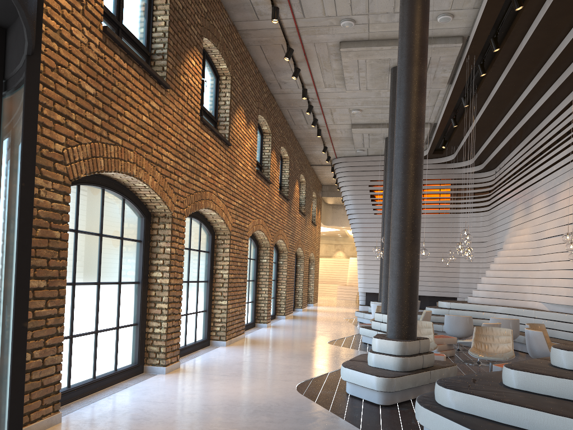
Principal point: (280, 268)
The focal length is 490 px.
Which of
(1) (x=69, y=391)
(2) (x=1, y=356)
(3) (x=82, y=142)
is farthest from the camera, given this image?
(1) (x=69, y=391)

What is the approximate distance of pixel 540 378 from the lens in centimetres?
404

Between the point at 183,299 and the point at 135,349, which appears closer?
the point at 135,349

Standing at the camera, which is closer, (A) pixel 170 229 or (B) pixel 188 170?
(A) pixel 170 229

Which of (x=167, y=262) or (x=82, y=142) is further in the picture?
(x=167, y=262)

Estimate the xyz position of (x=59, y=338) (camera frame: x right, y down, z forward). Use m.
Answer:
(-2.01, 0.64, 4.49)

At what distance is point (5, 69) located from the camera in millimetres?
2688

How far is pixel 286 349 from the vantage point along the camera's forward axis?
9.57 m

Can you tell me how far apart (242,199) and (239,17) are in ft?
11.3

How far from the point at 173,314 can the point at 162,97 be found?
296cm

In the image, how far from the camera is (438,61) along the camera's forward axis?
10249 millimetres

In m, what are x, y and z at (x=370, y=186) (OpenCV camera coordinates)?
(3.49, -3.17, 19.13)

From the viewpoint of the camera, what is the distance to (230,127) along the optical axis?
9.37m

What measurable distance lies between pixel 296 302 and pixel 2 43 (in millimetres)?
17709

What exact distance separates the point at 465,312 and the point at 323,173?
1163 centimetres

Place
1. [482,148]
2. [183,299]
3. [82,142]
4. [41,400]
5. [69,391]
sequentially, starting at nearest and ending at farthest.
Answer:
[41,400] < [82,142] < [69,391] < [183,299] < [482,148]

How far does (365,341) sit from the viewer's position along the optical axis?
11.0 meters

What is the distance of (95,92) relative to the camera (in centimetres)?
490

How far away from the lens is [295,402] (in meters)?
5.63

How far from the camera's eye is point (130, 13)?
6087 mm

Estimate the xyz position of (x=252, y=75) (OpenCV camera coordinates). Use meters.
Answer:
(-0.63, -4.22, 10.81)

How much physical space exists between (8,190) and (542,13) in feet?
28.1

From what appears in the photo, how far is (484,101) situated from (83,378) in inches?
441
